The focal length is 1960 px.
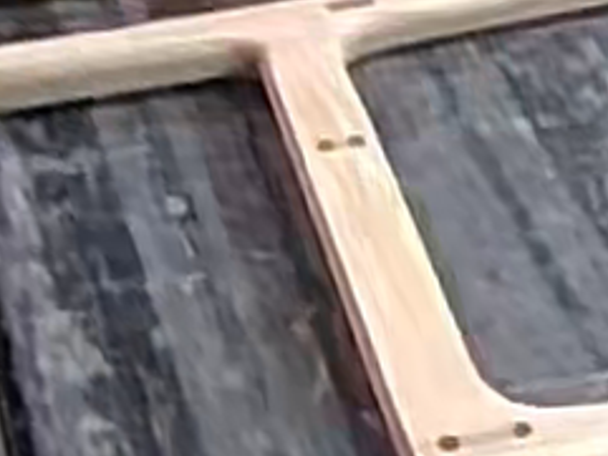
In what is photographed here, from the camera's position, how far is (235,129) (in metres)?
1.22

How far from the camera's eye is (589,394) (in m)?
1.05

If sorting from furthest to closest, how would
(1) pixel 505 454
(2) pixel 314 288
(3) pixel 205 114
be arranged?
(3) pixel 205 114 → (2) pixel 314 288 → (1) pixel 505 454

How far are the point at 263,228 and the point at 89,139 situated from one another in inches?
4.69

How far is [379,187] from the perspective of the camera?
1162 mm

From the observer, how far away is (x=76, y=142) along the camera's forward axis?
1.18 m

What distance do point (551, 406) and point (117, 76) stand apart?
15.01 inches

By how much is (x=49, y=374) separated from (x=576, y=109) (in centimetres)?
40.0

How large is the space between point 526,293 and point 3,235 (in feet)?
0.98

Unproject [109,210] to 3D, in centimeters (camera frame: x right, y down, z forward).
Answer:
(-11.3, -1.1, 117.4)

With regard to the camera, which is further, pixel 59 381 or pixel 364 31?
pixel 364 31

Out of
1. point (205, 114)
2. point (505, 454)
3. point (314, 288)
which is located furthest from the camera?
point (205, 114)

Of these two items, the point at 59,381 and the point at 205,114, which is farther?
the point at 205,114

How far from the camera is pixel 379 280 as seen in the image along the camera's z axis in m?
1.09

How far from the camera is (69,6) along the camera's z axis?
129.9cm

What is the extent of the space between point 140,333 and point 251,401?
0.09m

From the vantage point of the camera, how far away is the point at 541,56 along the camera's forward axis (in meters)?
1.30

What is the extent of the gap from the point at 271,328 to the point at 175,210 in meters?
0.11

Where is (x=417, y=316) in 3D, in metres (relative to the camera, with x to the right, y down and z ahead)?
(0.063, 0.049, 1.085)

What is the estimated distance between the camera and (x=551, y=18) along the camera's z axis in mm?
1321

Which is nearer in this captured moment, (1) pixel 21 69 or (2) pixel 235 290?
(2) pixel 235 290

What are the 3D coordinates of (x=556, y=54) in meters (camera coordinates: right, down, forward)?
(0.169, -0.117, 1.307)

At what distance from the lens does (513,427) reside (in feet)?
3.32
